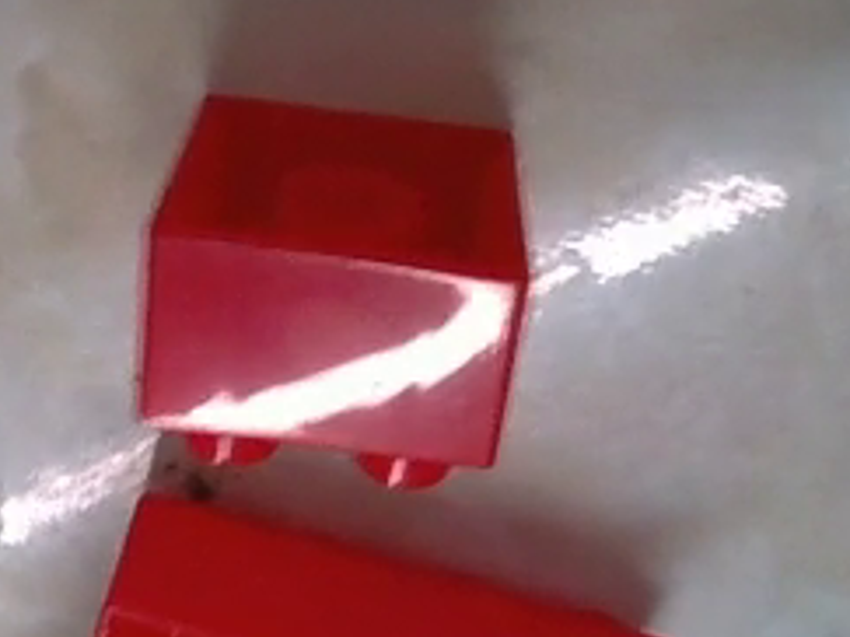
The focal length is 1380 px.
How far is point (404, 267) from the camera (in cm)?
11.3
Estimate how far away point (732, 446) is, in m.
0.151
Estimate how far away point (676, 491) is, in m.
0.154
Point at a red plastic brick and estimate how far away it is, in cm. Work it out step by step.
Location: (341, 257)
Endpoints: (148, 270), (520, 316)
Size in pixels = √((520 − 148)² + (316 − 270)²) = 375 px
True size ≈ 3.0 cm
Distance from the camera = focal length × true size / size in pixels = 1380 × 3.0 / 375 = 11.0 cm
